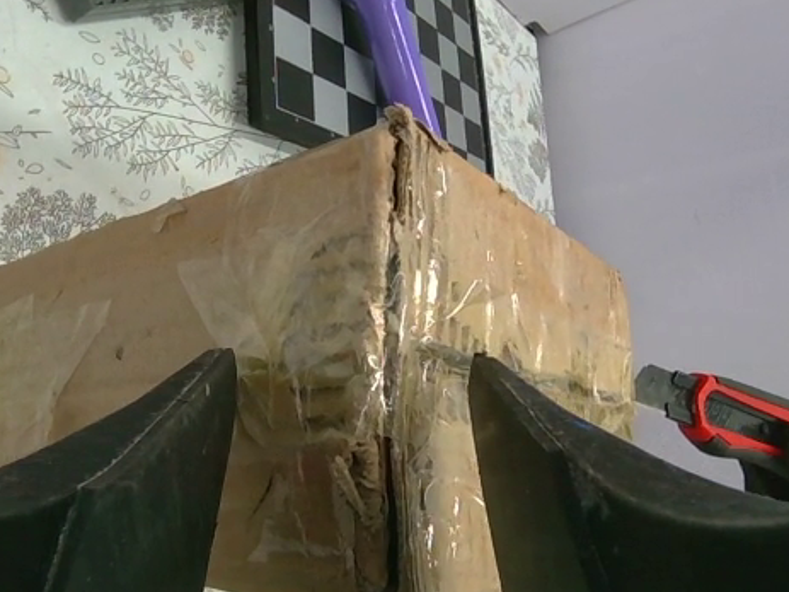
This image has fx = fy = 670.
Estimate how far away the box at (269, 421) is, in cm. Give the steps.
True size: about 10.0 cm
Endpoints: (220, 586), (355, 137)
Size in pixels = sqrt((355 - 220)^2 + (586 - 137)^2) = 469 px
Distance = focal length * true size / size in pixels = 670 * 10.0 / 469 = 14.3 cm
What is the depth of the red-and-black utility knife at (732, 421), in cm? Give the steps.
True size: about 3.1 cm
Endpoints: (721, 456), (745, 386)
Size in pixels = sqrt((745 - 721)^2 + (456 - 386)^2) = 74 px
Distance = focal length * true size / size in pixels = 670 * 3.1 / 74 = 28.1 cm
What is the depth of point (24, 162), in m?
0.303
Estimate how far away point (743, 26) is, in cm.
77.3
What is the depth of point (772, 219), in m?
0.732
